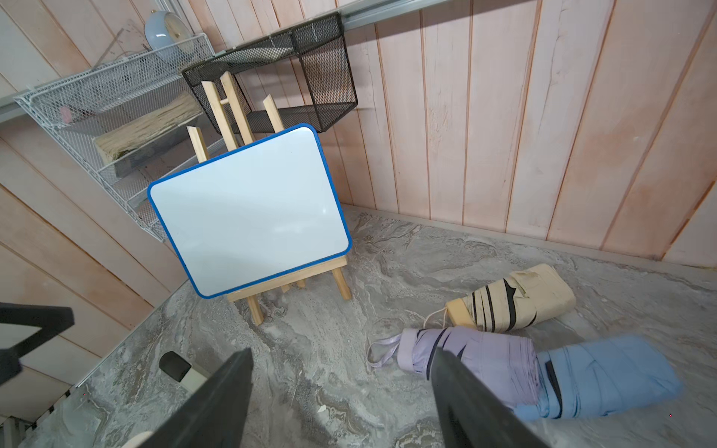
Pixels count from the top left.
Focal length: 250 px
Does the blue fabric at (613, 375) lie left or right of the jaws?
Right.
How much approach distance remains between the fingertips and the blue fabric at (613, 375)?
0.107 metres.
